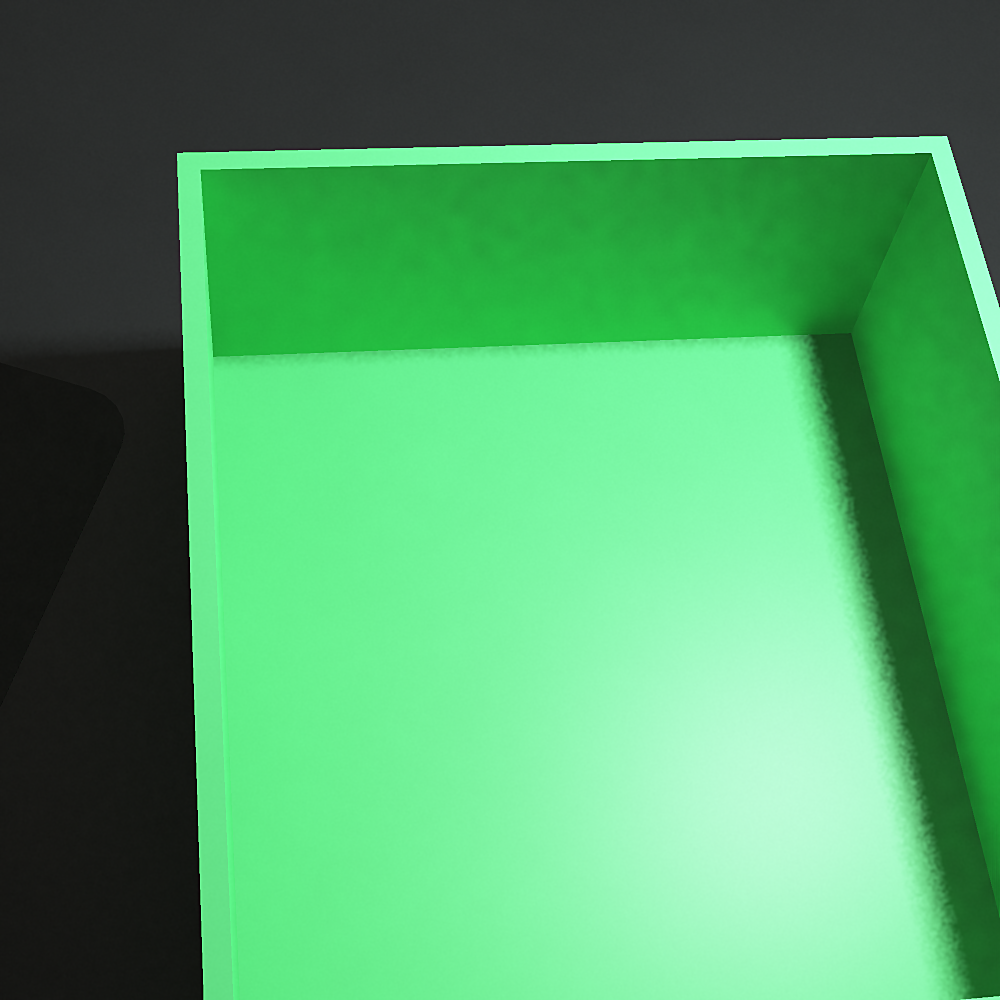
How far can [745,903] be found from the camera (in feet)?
1.581

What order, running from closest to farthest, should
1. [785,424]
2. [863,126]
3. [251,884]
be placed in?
[251,884]
[785,424]
[863,126]

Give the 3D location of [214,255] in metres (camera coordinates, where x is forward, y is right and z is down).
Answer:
(0.511, -0.080, -0.069)

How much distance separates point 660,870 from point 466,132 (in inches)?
10.31

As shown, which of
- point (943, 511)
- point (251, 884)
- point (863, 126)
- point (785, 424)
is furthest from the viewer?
point (863, 126)

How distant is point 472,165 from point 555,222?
36mm

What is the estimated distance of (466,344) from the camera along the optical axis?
0.563 meters

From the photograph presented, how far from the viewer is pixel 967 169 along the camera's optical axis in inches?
24.65

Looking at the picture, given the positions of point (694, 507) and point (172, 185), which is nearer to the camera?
point (694, 507)

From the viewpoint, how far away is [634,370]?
0.566 m

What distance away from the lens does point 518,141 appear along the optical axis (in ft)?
2.011

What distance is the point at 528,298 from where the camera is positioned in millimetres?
546

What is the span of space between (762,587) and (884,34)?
237mm

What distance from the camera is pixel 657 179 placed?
1.655ft

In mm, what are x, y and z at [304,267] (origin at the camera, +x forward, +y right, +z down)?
(521, -56, -66)

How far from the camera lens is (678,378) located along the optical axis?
566 millimetres

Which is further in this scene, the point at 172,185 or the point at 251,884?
the point at 172,185

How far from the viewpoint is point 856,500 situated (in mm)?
549

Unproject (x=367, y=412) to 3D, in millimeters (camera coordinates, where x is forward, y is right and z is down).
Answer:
(549, -40, -26)

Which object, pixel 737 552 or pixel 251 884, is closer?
pixel 251 884

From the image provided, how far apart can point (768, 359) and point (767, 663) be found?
106 mm

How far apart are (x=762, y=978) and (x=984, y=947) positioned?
61 mm

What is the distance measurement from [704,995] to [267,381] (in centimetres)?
22.0
